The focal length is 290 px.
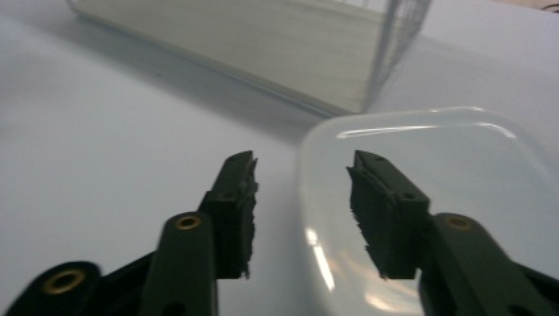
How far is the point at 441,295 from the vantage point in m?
0.062

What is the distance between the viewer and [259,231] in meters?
0.194

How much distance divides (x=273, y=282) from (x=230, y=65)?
195mm

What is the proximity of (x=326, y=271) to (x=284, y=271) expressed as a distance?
1.02 inches

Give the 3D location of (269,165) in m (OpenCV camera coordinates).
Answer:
(-0.007, 0.006, 0.223)

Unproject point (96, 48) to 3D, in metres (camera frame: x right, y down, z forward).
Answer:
(-0.210, -0.127, 0.328)

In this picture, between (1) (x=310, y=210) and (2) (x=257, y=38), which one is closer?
(1) (x=310, y=210)

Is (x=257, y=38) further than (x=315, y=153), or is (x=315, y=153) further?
(x=257, y=38)

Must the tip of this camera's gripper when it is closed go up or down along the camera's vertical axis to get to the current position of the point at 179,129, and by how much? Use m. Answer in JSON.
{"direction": "up", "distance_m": 0.031}

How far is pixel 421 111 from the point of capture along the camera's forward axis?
0.795ft

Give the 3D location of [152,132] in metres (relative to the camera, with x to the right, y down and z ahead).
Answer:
(-0.110, -0.022, 0.249)

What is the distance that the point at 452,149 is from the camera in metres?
0.220

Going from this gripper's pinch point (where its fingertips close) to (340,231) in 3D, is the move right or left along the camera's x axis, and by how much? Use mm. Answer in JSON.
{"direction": "right", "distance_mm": 32}

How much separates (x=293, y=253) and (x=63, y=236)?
0.528ft

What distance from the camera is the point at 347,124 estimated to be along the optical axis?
23.8cm

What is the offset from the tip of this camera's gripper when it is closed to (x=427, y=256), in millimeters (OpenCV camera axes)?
(26, 17, -45)

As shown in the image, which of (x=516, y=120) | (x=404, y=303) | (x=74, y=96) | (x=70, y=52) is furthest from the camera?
(x=70, y=52)

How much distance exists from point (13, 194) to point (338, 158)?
25.3 centimetres

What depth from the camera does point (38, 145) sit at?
9.78 inches

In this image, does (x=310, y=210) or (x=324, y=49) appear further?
(x=324, y=49)

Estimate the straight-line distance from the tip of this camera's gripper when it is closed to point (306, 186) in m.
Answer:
0.100

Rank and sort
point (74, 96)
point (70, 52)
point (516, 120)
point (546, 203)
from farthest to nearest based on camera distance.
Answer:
1. point (70, 52)
2. point (74, 96)
3. point (516, 120)
4. point (546, 203)

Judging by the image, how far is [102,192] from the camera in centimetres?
21.8

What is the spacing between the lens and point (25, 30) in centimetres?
36.0

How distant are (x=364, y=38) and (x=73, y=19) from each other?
14.49 inches

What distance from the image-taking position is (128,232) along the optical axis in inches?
7.81

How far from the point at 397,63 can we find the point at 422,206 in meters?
0.244
